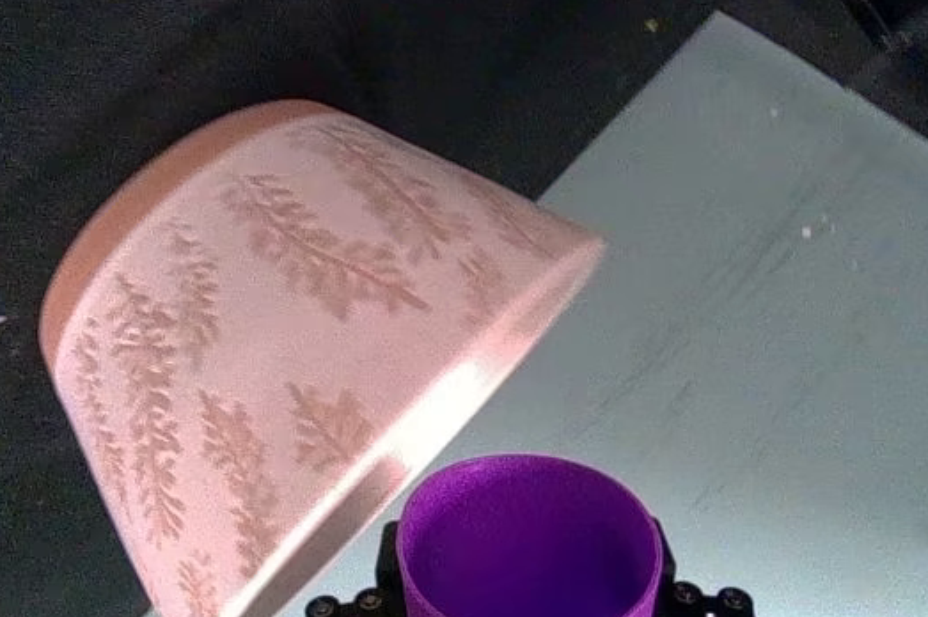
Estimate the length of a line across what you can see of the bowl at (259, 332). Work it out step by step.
Physical size ~ 9.8 cm
Opposite edges: (103, 497), (441, 160)
Apparent size = sqrt((441 - 103)**2 + (497 - 160)**2) = 477 px
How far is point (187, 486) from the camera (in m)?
0.118
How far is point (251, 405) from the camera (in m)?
0.115
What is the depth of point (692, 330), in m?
0.751
